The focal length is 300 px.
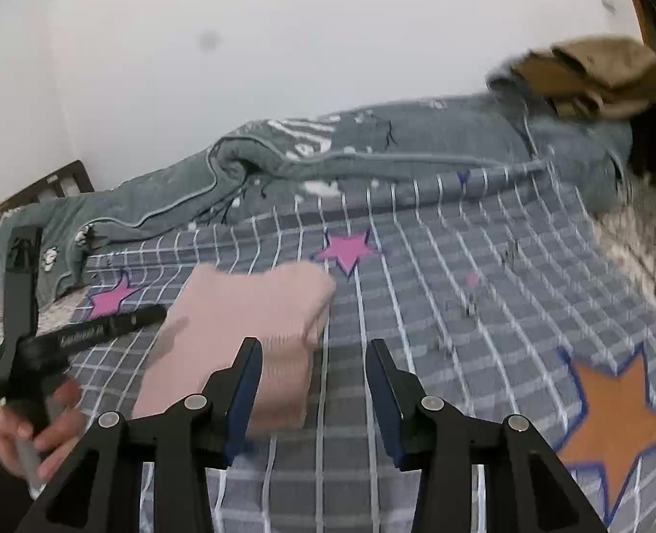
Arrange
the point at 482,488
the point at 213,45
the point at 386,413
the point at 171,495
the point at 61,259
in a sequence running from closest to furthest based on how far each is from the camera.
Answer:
the point at 171,495, the point at 386,413, the point at 482,488, the point at 61,259, the point at 213,45

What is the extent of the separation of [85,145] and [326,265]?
1193mm

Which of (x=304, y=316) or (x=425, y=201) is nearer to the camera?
(x=304, y=316)

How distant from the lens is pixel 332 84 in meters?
0.765

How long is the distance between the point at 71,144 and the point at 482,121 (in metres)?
1.478

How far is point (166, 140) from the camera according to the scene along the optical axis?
87.5 centimetres

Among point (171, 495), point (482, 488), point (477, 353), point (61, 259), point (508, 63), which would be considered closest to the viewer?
point (171, 495)

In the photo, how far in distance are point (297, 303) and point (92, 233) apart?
22.47 inches

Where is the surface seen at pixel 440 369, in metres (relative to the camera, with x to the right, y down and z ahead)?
(0.105, 0.094, 0.252)

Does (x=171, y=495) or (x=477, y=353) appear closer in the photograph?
(x=171, y=495)

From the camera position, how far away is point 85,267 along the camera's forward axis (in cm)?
57.1

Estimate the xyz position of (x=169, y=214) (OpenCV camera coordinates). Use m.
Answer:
(-0.336, -0.111, 0.565)

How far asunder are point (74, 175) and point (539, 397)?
1511 mm

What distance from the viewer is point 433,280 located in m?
0.374

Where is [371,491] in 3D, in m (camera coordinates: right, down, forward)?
(0.035, 0.168, 0.176)

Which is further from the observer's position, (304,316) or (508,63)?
(508,63)

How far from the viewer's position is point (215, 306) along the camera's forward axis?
0.336m

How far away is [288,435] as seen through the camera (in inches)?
8.88

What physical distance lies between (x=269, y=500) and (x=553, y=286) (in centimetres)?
39.5

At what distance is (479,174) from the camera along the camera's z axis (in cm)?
45.5

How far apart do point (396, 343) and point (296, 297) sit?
0.118 m

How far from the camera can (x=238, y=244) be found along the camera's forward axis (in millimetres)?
544

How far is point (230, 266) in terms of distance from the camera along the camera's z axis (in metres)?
0.516
